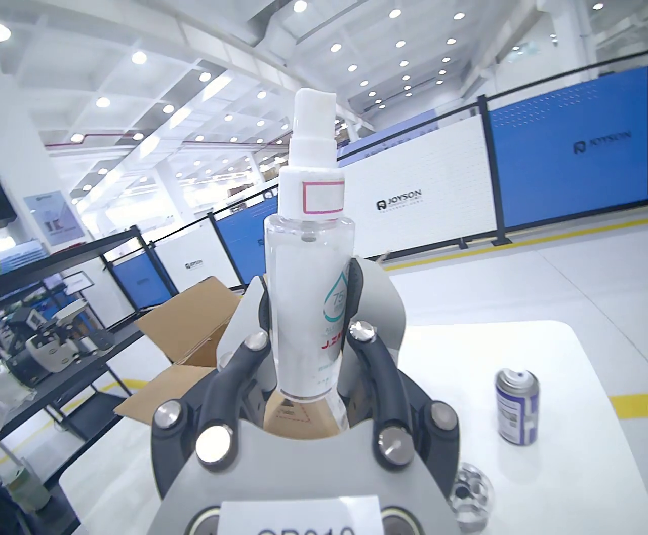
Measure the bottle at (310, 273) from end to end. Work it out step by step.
True size ~ 13.6 cm
Edge pixels: (305, 88), (314, 400)
Size in pixels = sqrt((314 - 305)**2 + (400 - 88)**2) = 312 px
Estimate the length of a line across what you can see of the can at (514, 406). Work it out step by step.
True size ~ 4.2 cm
Edge pixels: (497, 406), (538, 406)
Size in pixels = 538 - 497 = 41 px
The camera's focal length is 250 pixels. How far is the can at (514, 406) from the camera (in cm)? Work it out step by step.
Depth = focal length * true size / size in pixels = 250 * 4.2 / 41 = 25.6 cm
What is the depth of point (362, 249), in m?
2.682
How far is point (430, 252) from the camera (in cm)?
229.2
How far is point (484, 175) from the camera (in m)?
1.974
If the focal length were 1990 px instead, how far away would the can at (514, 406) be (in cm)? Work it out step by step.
Depth = focal length * true size / size in pixels = 1990 * 4.2 / 41 = 203.9 cm
